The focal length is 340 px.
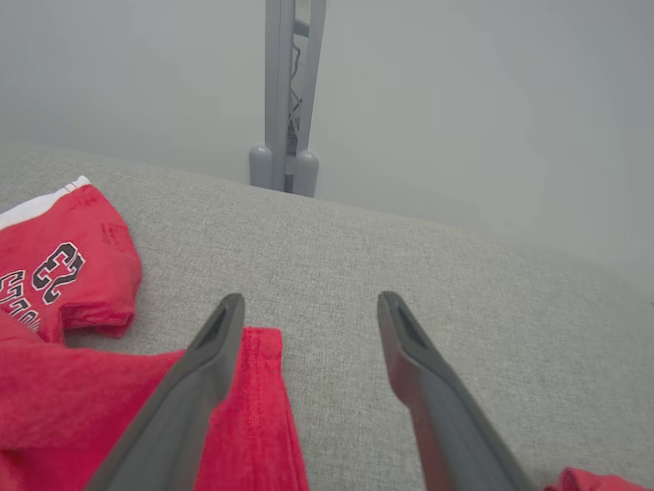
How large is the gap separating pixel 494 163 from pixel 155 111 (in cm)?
52.1

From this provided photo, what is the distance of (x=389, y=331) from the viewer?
3.79 inches

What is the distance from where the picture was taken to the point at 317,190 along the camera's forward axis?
1.951 ft

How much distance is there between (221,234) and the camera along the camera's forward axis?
24.5cm

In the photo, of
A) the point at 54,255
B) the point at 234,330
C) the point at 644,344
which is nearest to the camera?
the point at 234,330

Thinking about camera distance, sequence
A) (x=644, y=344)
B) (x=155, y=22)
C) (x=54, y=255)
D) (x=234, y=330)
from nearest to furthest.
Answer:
1. (x=234, y=330)
2. (x=54, y=255)
3. (x=644, y=344)
4. (x=155, y=22)

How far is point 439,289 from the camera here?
235mm

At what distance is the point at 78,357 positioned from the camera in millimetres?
119

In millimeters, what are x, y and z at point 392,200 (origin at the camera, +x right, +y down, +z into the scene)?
(111, -75, 596)

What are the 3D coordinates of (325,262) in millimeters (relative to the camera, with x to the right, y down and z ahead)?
(-1, 12, 238)

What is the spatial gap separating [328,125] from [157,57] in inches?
10.00

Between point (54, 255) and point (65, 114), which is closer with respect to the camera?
point (54, 255)

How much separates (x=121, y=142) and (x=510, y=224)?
674 millimetres

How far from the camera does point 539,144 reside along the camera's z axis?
1.655ft

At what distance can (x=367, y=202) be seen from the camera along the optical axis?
603 millimetres

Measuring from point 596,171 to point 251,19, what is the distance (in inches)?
20.78

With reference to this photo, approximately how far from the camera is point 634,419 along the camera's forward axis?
18.2 centimetres

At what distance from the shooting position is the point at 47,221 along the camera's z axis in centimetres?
20.6

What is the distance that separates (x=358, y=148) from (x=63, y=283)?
0.448 m

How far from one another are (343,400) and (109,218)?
0.189 meters

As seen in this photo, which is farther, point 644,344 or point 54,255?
point 644,344

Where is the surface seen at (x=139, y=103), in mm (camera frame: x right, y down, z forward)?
(-286, -215, 509)

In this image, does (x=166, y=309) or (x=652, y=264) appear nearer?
(x=166, y=309)
